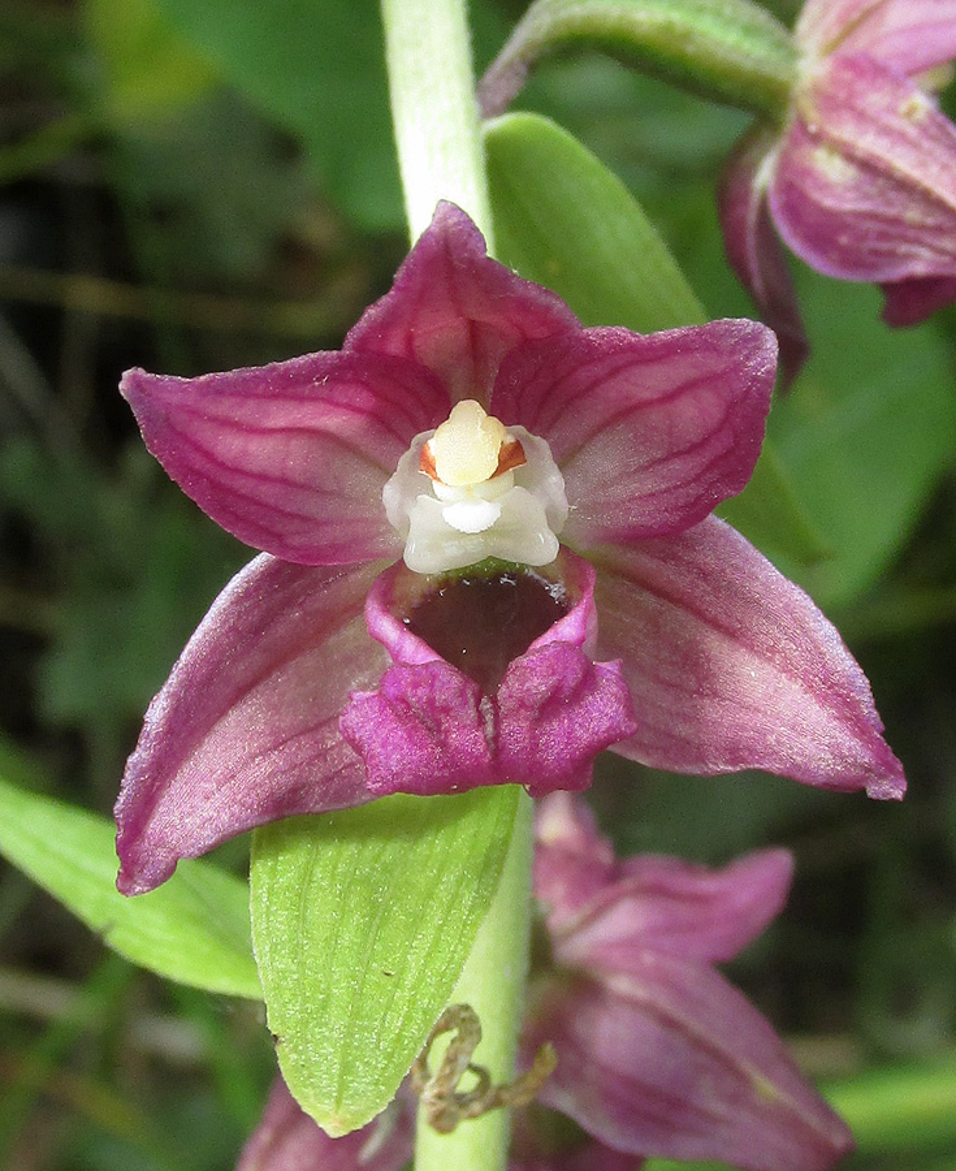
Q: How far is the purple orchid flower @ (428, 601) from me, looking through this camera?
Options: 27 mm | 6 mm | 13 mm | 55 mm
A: 55 mm
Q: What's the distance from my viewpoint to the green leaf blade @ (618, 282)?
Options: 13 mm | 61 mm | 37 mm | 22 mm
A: 61 mm
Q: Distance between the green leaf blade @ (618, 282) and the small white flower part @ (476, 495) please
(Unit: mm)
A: 10 mm
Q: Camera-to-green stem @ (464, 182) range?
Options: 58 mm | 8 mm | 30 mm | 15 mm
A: 58 mm
